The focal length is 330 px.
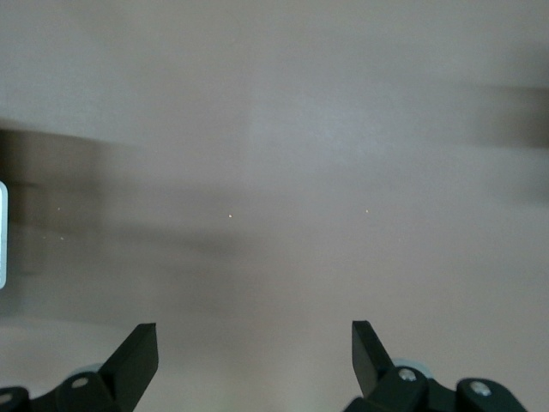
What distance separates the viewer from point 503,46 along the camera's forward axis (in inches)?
21.52

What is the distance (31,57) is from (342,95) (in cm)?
53.2

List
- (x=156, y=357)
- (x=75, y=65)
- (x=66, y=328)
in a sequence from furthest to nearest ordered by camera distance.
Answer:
(x=66, y=328) > (x=75, y=65) > (x=156, y=357)

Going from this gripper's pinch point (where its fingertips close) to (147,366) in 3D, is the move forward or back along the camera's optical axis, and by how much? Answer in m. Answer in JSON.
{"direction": "back", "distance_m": 0.022}

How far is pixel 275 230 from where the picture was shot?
1.975 feet

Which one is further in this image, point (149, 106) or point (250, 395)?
point (250, 395)

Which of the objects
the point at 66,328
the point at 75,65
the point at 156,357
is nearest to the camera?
the point at 156,357

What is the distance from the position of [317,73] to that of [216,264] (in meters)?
0.382

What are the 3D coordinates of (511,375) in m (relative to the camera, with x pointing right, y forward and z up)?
(0.459, 0.642, -0.328)

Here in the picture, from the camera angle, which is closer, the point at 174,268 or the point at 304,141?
the point at 304,141

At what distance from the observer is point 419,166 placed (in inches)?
22.88

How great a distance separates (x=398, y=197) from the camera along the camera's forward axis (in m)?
0.590

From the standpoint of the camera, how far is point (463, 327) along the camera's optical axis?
0.628 meters

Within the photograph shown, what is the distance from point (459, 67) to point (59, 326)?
0.868m

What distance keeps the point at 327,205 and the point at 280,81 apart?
22.9 centimetres

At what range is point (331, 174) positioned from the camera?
1.919ft

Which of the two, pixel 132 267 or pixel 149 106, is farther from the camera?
pixel 132 267

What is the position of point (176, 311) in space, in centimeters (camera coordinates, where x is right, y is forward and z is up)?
(-19.1, 62.8, -19.7)

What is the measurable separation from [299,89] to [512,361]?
25.81 inches

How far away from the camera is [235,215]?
598mm

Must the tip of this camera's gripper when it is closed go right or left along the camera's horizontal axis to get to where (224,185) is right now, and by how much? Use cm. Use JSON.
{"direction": "left", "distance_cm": 8.2}

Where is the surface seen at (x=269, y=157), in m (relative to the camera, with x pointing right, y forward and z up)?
(-0.012, 0.582, 0.087)

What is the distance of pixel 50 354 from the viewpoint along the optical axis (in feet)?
2.120

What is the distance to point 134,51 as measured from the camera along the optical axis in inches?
21.86

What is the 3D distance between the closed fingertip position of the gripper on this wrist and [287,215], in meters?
0.437

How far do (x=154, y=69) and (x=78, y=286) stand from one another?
1.386 feet

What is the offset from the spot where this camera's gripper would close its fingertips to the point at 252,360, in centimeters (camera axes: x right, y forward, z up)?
(-3.6, 47.9, -23.7)
